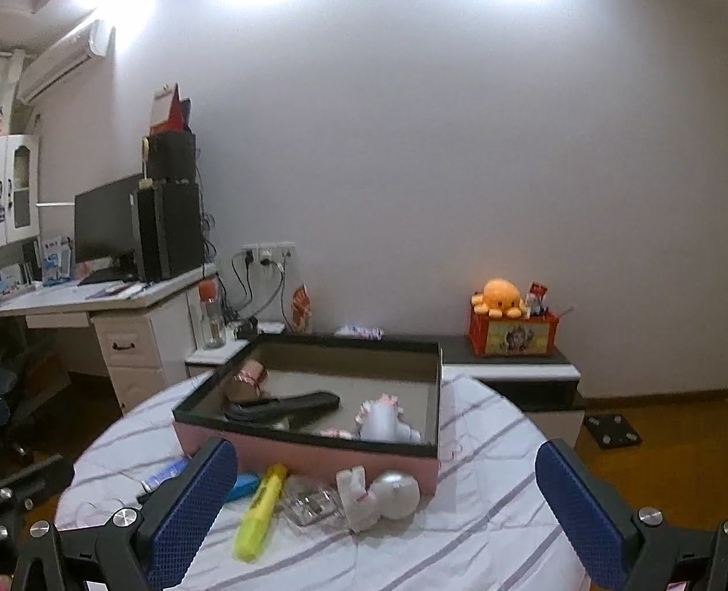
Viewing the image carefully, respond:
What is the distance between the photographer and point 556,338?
4.702ft

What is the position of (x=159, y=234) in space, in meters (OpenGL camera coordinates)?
(-0.747, 0.245, -1.146)

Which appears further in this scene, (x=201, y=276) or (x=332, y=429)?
(x=201, y=276)

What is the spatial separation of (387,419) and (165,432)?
27.7 cm

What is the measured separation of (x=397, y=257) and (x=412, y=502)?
1.218 metres

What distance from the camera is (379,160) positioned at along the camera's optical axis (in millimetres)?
1328

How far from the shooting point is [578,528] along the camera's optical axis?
0.064 m

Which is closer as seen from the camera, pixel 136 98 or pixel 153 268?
pixel 153 268

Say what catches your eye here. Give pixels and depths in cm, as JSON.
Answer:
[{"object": "silver ball", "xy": [383, 494], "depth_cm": 24.7}, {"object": "yellow highlighter", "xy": [261, 511], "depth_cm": 24.5}]

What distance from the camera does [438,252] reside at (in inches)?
55.08

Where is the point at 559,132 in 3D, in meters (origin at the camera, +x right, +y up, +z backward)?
(0.787, 0.706, -1.211)

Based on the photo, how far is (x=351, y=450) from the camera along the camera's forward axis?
0.286 metres

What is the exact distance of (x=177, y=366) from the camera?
3.782ft

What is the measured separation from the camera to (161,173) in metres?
1.142

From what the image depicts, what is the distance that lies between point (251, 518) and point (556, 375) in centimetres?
114.3

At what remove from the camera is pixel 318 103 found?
1.288 meters

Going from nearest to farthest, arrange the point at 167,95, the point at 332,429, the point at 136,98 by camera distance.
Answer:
the point at 332,429 < the point at 167,95 < the point at 136,98

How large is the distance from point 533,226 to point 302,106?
1050 mm
